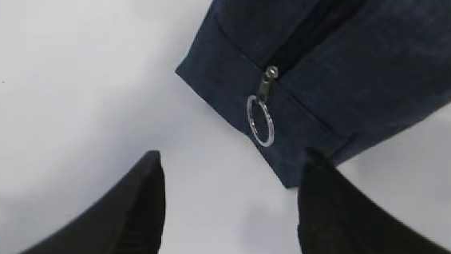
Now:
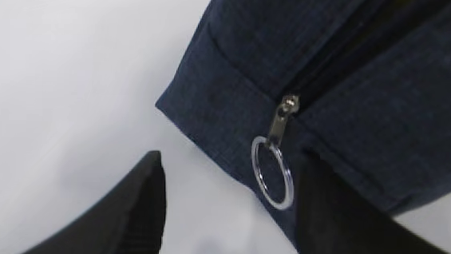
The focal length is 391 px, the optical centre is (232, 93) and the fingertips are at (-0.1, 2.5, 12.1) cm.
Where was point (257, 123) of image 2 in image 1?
[249, 85]
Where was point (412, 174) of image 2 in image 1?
[352, 119]
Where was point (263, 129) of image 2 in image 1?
[254, 89]
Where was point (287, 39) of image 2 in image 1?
[269, 27]
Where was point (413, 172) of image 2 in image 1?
[353, 118]
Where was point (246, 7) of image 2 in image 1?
[241, 5]
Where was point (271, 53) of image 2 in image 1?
[258, 36]
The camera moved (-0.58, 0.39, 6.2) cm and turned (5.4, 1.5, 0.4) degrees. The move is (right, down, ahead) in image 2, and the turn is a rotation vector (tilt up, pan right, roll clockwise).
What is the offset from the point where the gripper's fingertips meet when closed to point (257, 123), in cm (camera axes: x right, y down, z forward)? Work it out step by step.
Match in image 1: (249, 85)
Lens distortion: small
Corrected for the turn = (249, 85) rotated by (-5.4, -1.5, -0.4) degrees = (239, 122)
Parallax in x = 239 - 257 = -18 px
Pixels from centre = 239 - 232 = 7 px
Depth = (focal length * move right - pixels from centre * move ahead) / parallax = (391 * (-0.58) - 7 * 6.2) / (-18) = (-226.78 - 43.4) / (-18) = -270.18 / (-18) = 15.0 cm
Right of the camera = (x - centre x) * depth / focal length = (257 - 232) * 15.0 / 391 = 1.0 cm
Down from the camera = (y - centre y) * depth / focal length = (123 - 93) * 15.0 / 391 = 1.2 cm
Offset = (right, down, depth) - fingertips = (1.0, 1.2, 15.0) - (-0.1, 2.5, 12.1) = (1.1, -1.3, 2.9) cm
Between the fingers? no
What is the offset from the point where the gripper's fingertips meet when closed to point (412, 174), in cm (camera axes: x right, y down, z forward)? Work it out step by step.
Match in image 1: (352, 119)
Lens distortion: small
Corrected for the turn = (352, 119) rotated by (-5.4, -1.5, -0.4) degrees = (342, 155)
Parallax in x = 342 - 412 = -70 px
Pixels from centre = 342 - 232 = 110 px
Depth = (focal length * move right - pixels from centre * move ahead) / parallax = (391 * (-0.58) - 110 * 6.2) / (-70) = (-226.78 - 682) / (-70) = -908.78 / (-70) = 13.0 cm
Right of the camera = (x - centre x) * depth / focal length = (412 - 232) * 13.0 / 391 = 6.0 cm
Down from the camera = (y - centre y) * depth / focal length = (174 - 93) * 13.0 / 391 = 2.7 cm
Offset = (right, down, depth) - fingertips = (6.0, 2.7, 13.0) - (-0.1, 2.5, 12.1) = (6.1, 0.2, 0.9) cm
Between the fingers? no
